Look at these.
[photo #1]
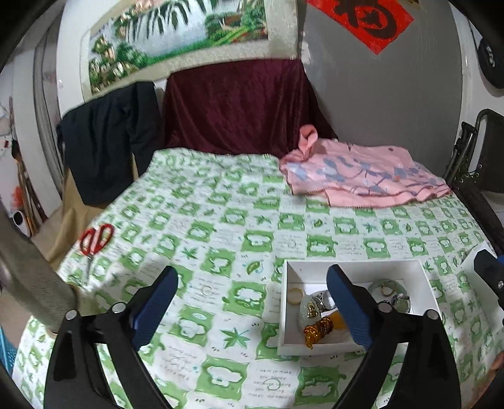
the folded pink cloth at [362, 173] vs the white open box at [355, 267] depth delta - 0.21 meters
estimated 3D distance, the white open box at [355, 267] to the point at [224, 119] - 0.49 meters
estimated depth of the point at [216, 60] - 0.53 meters
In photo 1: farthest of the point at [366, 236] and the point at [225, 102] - The point at [225, 102]
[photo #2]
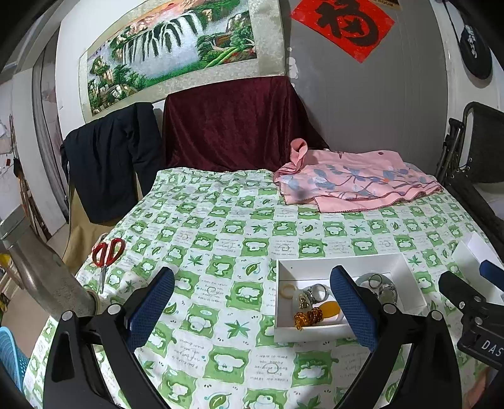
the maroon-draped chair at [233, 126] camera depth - 0.53 meters
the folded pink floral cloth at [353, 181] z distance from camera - 0.45 meters
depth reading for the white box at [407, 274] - 0.19 meters
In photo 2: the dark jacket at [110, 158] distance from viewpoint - 0.62 meters
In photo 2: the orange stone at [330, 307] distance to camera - 0.20 meters
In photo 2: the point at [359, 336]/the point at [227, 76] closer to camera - The point at [359, 336]
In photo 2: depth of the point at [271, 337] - 0.19 meters
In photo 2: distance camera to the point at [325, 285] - 0.24 meters
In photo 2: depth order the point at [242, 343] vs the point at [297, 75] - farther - The point at [297, 75]
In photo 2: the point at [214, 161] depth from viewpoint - 0.60 meters
